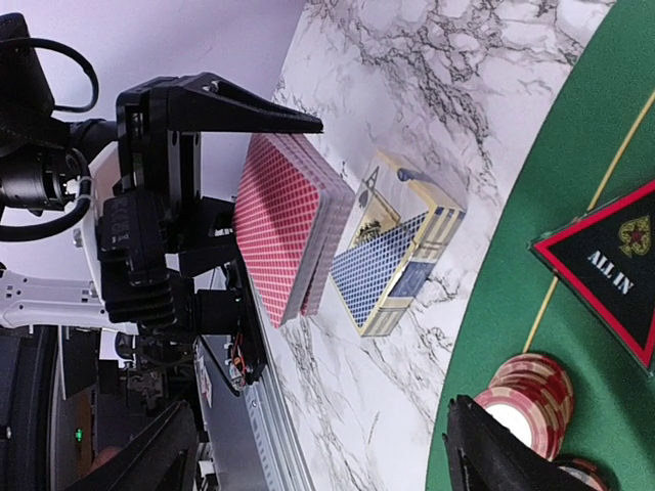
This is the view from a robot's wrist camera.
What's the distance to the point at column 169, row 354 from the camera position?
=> Roughly 271.2 cm.
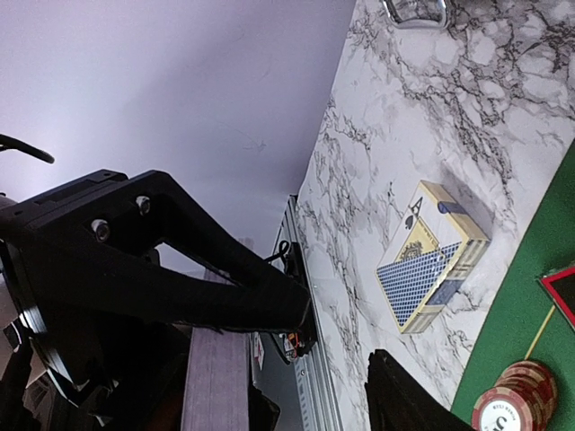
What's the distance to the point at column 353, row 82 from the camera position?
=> Roughly 37.6 cm.
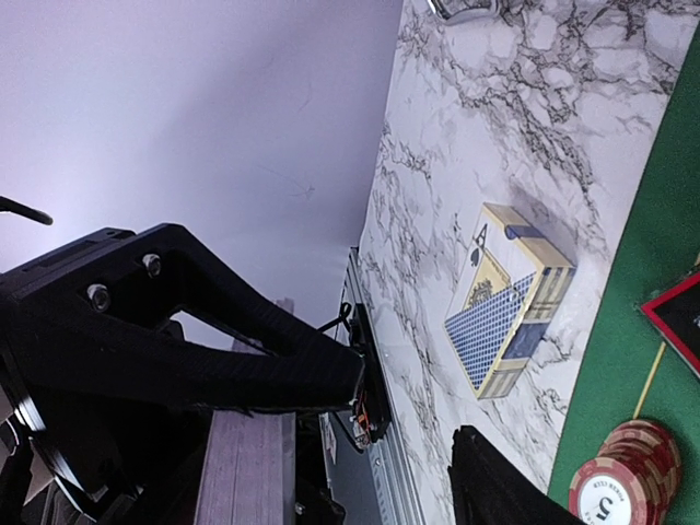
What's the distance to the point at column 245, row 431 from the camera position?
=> Roughly 6.7 cm.
